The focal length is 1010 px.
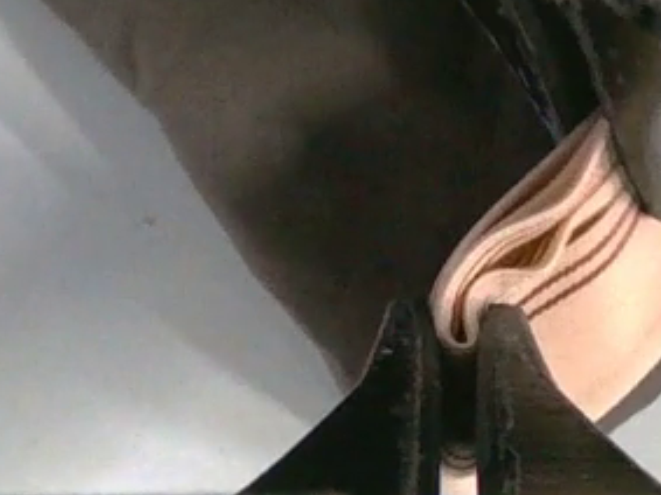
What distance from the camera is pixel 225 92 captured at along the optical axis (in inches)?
6.36

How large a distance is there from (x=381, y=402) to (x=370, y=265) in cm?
6.2

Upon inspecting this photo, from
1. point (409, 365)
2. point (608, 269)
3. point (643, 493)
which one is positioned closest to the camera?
point (643, 493)

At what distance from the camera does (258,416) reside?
6.72 inches

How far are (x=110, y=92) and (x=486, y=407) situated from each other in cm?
8.9

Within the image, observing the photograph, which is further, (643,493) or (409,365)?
(409,365)

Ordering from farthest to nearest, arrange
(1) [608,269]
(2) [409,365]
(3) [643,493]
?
(1) [608,269], (2) [409,365], (3) [643,493]

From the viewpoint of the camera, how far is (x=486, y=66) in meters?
0.167

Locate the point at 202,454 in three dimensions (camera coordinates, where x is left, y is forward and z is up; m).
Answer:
(0.020, 0.169, -0.033)

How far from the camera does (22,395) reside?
0.163 meters

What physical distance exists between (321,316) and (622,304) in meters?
0.049

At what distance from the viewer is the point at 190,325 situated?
0.551 feet

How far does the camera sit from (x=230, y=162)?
6.39 inches

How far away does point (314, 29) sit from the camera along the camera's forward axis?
163 mm

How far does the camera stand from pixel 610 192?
0.487ft

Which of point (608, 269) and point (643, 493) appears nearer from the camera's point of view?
point (643, 493)

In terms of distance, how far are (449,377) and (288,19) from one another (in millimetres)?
70

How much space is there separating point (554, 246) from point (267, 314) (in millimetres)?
51

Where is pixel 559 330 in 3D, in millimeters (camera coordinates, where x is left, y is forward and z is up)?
(-36, 155, -13)

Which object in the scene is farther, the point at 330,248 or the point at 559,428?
the point at 330,248

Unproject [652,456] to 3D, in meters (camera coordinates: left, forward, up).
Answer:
(-0.062, 0.187, -0.040)

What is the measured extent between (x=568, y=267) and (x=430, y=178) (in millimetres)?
30

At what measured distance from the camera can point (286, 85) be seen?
0.533ft
